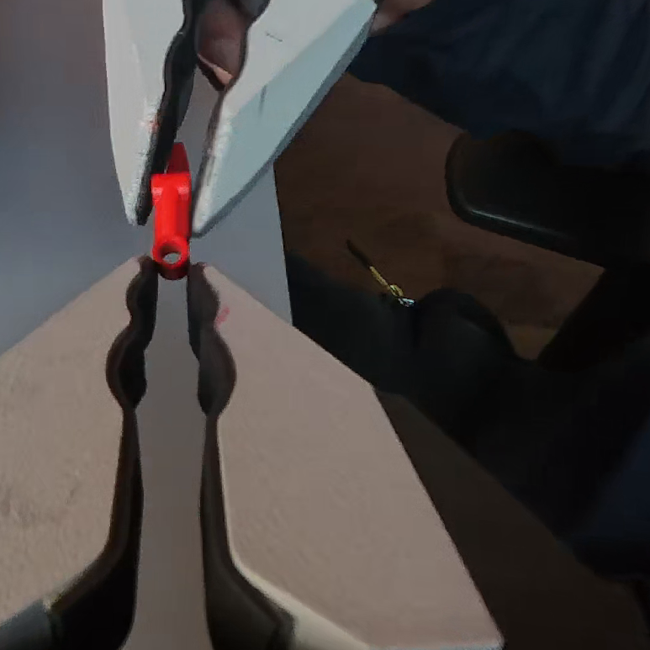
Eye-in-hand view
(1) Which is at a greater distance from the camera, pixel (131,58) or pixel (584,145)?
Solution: pixel (584,145)
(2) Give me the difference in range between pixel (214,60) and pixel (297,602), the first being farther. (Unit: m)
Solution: around 0.162 metres
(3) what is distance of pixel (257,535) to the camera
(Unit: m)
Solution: around 0.075 metres
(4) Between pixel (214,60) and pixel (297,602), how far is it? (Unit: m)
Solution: around 0.205 metres
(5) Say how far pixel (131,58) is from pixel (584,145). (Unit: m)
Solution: around 0.277 metres
